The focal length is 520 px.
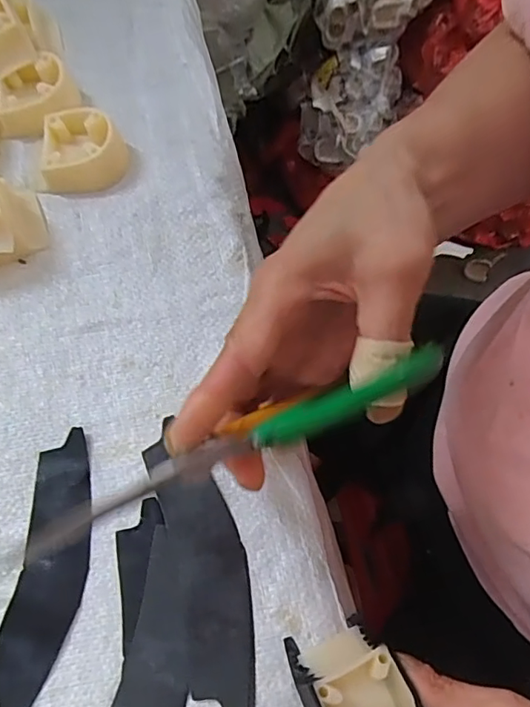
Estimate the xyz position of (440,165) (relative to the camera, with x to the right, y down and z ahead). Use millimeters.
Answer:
(77, -77, 257)

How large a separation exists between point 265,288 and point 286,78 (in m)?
1.12

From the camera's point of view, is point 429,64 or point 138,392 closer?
point 138,392

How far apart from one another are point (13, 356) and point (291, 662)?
0.23 meters

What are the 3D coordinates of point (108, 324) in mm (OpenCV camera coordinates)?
(-95, -12, 327)

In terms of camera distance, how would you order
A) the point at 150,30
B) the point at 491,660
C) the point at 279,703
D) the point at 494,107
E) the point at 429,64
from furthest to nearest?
the point at 429,64
the point at 150,30
the point at 491,660
the point at 494,107
the point at 279,703

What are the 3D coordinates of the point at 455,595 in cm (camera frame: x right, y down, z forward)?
(15.7, 20.1, 40.0)

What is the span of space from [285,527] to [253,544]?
0.76 inches

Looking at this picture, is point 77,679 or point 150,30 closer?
point 77,679

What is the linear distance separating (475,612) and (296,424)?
12.79 inches

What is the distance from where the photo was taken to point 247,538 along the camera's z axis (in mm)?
264

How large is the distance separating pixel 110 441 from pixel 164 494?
0.05 m

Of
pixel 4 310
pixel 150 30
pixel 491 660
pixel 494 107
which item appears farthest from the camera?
pixel 150 30

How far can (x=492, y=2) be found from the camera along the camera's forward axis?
1.02 meters

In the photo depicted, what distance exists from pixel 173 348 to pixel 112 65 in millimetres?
225

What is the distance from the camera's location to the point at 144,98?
41.0cm

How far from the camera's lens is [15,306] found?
0.33m

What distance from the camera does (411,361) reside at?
0.20 m

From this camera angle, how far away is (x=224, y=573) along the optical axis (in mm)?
250

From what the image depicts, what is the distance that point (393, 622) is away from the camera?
41.4 cm

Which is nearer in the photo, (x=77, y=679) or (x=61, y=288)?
(x=77, y=679)

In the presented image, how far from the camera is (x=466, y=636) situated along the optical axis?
39.0cm

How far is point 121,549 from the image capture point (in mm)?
263
